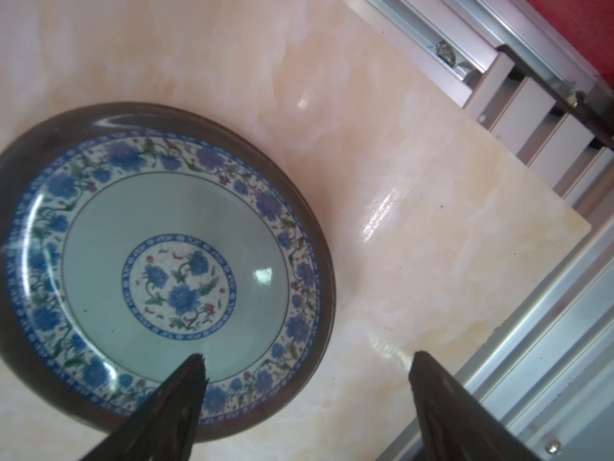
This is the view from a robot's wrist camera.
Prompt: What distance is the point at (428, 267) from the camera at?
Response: 5.2 inches

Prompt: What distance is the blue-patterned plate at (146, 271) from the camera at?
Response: 4.8 inches

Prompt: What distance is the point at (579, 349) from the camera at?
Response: 5.9 inches

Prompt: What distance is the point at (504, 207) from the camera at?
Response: 4.9 inches

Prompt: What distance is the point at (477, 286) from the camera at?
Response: 5.4 inches

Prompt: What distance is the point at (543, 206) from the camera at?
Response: 4.9 inches

